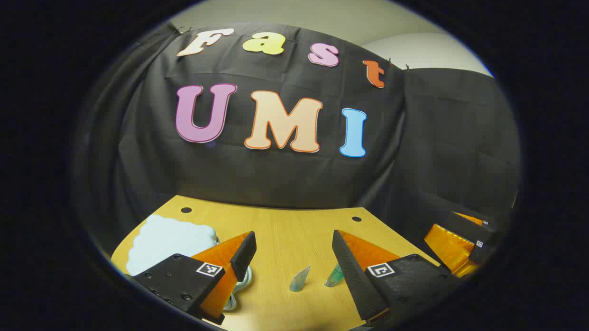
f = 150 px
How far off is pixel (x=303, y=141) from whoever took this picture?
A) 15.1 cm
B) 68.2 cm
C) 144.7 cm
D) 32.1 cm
B) 68.2 cm

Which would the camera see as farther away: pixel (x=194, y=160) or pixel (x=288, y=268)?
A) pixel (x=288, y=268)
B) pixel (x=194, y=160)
B) pixel (x=194, y=160)

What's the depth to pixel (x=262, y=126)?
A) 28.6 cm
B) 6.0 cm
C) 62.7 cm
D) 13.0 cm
C) 62.7 cm

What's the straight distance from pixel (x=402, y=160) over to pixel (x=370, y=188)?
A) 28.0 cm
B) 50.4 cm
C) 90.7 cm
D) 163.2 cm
A) 28.0 cm

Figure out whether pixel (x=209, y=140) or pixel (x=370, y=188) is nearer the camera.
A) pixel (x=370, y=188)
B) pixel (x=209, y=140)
B) pixel (x=209, y=140)

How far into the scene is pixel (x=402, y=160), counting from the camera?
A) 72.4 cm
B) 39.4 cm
A) 72.4 cm

